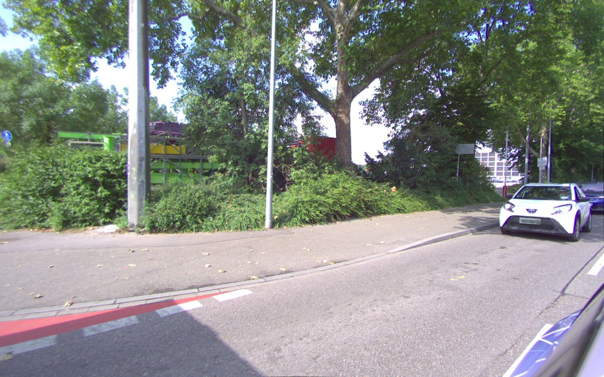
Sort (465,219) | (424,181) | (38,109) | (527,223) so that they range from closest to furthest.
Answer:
(527,223) → (465,219) → (424,181) → (38,109)

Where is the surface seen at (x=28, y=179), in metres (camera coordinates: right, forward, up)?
(-7.45, 8.64, 0.15)

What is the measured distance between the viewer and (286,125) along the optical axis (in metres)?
11.0

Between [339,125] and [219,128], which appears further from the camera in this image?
[339,125]

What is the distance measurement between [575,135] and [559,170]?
388 centimetres

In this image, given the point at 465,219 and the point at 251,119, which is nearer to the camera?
the point at 251,119

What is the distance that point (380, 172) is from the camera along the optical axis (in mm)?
14303

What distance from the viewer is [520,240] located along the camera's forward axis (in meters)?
7.95

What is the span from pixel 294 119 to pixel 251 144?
184 centimetres

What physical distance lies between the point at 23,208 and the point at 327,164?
845cm

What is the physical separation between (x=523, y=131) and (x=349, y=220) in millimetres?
32963

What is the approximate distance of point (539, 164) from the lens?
28550mm

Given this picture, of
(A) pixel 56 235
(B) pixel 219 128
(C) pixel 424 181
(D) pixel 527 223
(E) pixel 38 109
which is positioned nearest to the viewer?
(A) pixel 56 235

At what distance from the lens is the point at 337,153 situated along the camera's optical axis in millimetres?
12038

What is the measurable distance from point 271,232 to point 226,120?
4.19 metres

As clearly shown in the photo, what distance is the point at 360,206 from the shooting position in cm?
1105

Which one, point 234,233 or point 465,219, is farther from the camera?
point 465,219

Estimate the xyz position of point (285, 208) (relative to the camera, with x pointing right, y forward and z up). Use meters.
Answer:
(-0.35, 9.03, -0.65)

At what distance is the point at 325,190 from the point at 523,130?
33577 millimetres

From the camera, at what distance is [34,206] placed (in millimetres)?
7259

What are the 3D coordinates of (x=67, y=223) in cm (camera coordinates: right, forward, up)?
(-553, 748, -90)

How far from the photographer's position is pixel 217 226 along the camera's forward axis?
8035 millimetres

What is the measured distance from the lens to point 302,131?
1033cm
